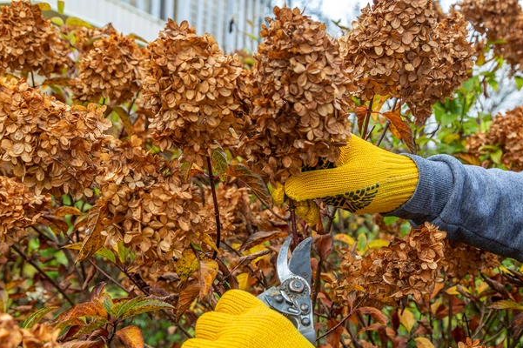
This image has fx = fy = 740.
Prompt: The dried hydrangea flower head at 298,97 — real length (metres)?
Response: I'd put the dried hydrangea flower head at 298,97 at 0.175 metres.

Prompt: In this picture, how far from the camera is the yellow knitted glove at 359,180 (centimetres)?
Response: The yellow knitted glove at 359,180 sits about 91.2 centimetres away.

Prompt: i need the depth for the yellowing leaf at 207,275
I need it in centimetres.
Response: About 84.8 centimetres.

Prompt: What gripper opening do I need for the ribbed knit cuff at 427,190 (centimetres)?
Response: It measures about 9.5 centimetres.

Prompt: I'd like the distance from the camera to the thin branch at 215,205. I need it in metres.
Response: The thin branch at 215,205 sits about 0.910 metres away.

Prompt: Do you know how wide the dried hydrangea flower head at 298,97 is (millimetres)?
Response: 110 millimetres or so.

